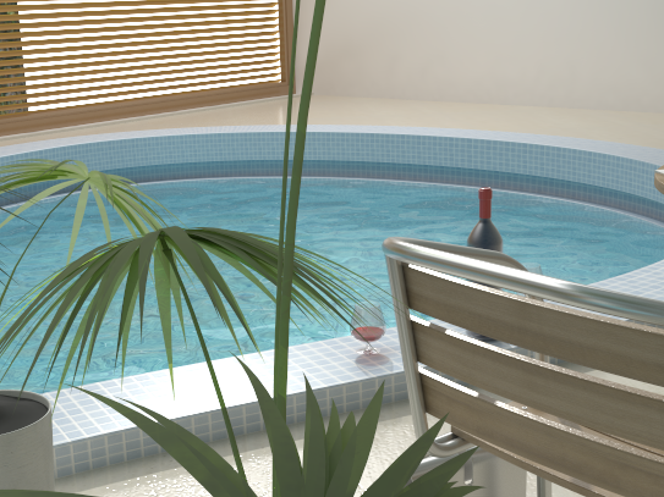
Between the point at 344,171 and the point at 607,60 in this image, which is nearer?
the point at 344,171

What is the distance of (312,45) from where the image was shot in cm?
84

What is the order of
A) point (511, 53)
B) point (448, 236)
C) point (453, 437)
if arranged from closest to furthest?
point (453, 437)
point (448, 236)
point (511, 53)

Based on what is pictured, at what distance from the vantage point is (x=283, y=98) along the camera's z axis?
1062 cm

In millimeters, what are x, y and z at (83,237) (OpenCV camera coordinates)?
(-1390, -61, 6085)

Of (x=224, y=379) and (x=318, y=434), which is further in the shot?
(x=224, y=379)

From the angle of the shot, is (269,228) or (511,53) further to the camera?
(511,53)

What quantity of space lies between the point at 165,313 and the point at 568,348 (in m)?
0.51

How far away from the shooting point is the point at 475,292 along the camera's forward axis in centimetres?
149

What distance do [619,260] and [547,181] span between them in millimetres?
1720

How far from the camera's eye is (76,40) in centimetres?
923

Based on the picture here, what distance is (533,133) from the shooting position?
780 centimetres

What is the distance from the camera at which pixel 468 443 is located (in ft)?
5.82

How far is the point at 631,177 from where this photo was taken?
6178mm

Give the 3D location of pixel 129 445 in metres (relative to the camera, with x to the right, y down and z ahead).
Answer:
(-0.48, 0.47, 2.55)

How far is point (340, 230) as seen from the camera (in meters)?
6.08

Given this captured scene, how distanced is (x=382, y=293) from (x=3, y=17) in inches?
203

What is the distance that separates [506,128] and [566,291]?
6972 mm

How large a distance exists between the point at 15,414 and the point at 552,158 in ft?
17.0

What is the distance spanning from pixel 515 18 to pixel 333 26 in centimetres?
201

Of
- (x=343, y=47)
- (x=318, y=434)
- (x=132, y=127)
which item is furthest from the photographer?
(x=343, y=47)

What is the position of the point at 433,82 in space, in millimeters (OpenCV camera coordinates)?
(937, -1533, 10052)

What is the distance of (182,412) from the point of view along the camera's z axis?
2.64 metres
